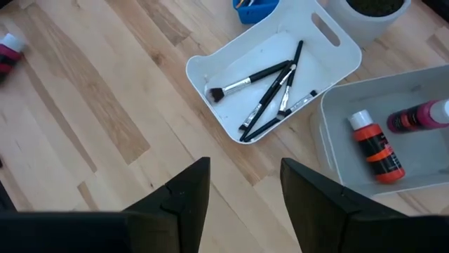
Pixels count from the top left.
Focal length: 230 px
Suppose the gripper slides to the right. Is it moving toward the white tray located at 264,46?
yes
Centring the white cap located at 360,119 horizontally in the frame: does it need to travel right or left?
left
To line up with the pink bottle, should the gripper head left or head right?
right
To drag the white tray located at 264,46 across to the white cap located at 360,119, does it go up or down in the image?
down
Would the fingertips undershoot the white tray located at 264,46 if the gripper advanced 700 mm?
no
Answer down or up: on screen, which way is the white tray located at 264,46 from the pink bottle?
up
